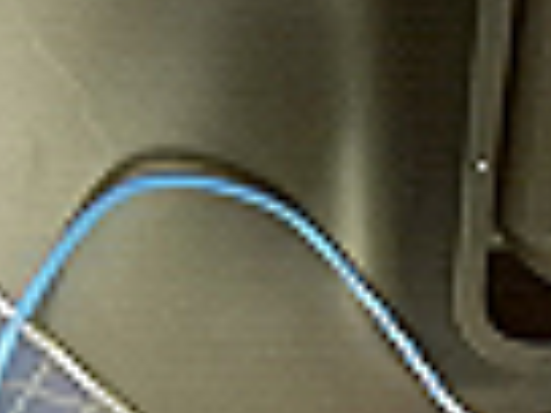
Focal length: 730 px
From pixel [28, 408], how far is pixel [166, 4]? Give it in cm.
50.1 cm

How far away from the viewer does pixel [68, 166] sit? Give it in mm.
224 mm

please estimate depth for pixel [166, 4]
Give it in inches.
8.5 in

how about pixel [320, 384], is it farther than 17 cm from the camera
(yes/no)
yes

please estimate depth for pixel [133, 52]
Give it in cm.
21.9 cm

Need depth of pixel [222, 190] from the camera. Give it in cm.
22.5 cm

